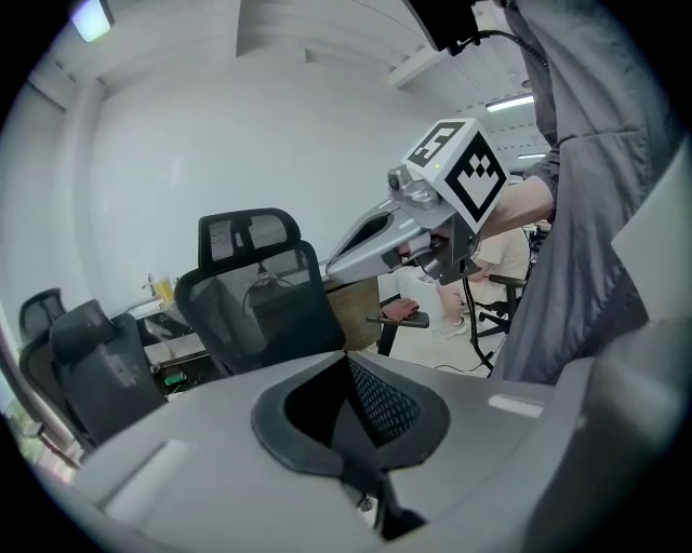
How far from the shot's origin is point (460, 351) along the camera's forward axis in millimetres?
1067

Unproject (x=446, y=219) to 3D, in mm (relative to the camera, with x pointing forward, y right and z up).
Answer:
(109, 74, 40)

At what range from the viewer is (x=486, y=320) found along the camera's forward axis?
4.281ft

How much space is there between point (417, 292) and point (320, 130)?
1.746 meters

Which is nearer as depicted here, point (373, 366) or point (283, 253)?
point (373, 366)

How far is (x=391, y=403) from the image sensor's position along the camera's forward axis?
0.206 ft

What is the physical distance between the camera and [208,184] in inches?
33.58

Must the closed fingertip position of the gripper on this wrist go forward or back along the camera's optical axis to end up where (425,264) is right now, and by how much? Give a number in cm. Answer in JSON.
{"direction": "forward", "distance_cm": 5.6}

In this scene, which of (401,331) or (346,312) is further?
(401,331)

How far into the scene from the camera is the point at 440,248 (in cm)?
14.3

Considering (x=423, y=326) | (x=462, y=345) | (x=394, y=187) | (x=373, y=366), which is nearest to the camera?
(x=373, y=366)

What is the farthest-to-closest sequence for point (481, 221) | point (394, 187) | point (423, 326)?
point (423, 326) → point (394, 187) → point (481, 221)

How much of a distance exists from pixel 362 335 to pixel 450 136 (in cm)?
118.6

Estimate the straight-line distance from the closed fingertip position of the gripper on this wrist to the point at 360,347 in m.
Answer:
1.162

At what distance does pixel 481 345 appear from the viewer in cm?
105.4

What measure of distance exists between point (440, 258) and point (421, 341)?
4.516ft

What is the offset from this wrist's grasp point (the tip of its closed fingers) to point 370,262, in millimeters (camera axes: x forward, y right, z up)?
(40, 13, 63)

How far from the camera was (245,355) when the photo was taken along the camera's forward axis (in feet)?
1.292

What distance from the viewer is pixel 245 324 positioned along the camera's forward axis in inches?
16.72

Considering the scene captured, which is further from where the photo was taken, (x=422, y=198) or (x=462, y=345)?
(x=462, y=345)

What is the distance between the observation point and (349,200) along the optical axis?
139.8 cm

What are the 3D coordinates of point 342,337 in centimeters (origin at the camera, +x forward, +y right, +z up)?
(72.6, -2.3, -29.8)

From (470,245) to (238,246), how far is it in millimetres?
539

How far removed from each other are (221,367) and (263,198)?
112.3cm

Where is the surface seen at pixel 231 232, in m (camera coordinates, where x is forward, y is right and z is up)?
(0.415, -0.339, 0.120)

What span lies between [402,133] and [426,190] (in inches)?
84.98

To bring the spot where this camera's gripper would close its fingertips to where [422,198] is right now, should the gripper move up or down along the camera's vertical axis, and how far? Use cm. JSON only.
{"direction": "up", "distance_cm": 11.7}
